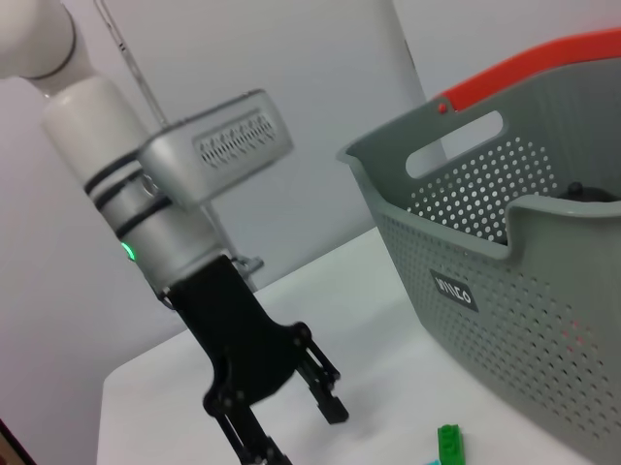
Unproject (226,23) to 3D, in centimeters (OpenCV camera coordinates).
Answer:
(-11.2, -26.3, 73.6)

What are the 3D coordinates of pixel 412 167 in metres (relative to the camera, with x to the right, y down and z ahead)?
(0.142, -0.100, 0.864)

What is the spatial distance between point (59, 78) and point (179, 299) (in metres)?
0.175

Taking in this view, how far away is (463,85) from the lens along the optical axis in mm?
564

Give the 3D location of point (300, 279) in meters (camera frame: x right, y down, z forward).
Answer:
(-0.022, 0.061, 0.807)

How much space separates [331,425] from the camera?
0.508 metres

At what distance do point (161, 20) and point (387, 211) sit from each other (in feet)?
1.421

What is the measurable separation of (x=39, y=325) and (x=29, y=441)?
0.187 metres

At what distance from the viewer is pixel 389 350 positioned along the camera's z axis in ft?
1.860

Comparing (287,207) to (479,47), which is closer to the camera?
(479,47)

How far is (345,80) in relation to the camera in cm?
79.7

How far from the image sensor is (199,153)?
0.358 metres

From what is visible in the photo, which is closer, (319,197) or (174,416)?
(174,416)

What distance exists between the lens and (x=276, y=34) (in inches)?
29.73

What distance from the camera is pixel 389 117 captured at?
832 millimetres

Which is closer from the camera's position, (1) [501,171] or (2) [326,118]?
(1) [501,171]

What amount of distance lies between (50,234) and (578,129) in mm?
631

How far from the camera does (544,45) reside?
0.559m

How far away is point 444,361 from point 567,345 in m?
0.205

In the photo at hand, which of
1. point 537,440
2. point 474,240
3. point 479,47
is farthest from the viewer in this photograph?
point 479,47

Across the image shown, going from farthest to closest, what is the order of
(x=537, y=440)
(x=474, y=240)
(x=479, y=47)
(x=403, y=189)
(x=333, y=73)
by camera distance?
(x=333, y=73), (x=479, y=47), (x=403, y=189), (x=537, y=440), (x=474, y=240)

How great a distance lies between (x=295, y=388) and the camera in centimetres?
57.8

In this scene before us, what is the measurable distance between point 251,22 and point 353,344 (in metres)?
0.422
